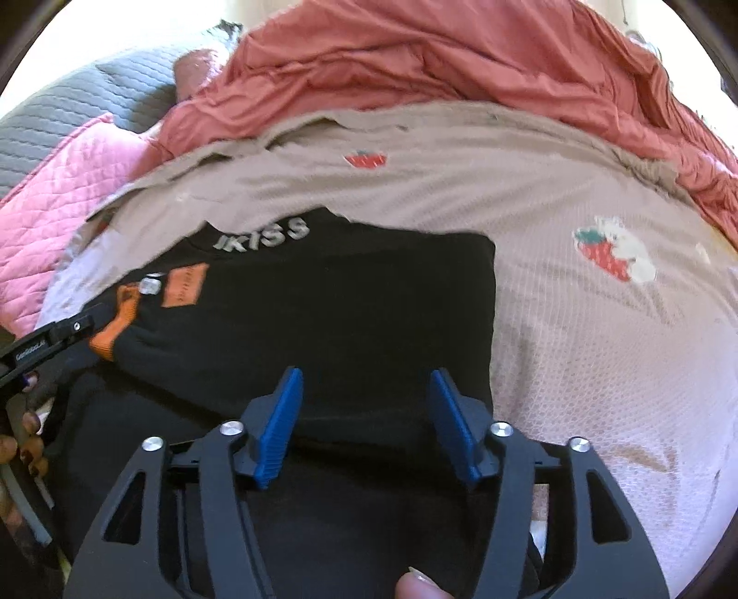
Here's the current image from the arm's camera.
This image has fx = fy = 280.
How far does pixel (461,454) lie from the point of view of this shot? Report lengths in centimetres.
It's roughly 7.2 cm from the lens.
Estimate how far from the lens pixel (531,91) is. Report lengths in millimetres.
I'd estimate 308 mm.
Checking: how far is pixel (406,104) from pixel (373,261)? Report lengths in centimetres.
The distance is about 41.5 cm.
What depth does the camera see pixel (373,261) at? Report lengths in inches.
Depth: 8.1 in.
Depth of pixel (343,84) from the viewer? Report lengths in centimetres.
Roughly 41.2 cm from the viewpoint.
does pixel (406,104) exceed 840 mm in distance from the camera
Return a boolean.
false
